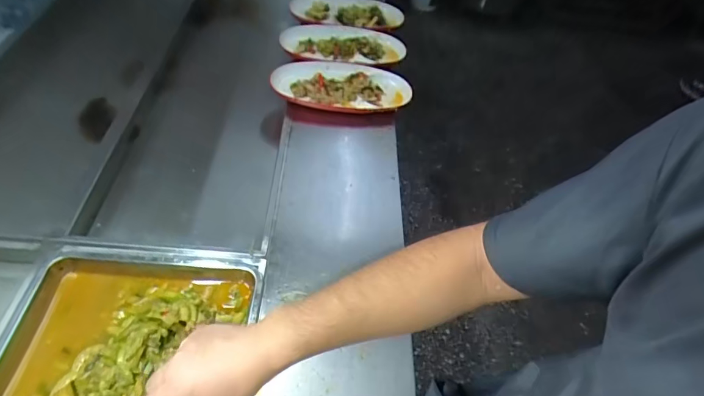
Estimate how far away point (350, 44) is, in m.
1.02
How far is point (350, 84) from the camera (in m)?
0.95
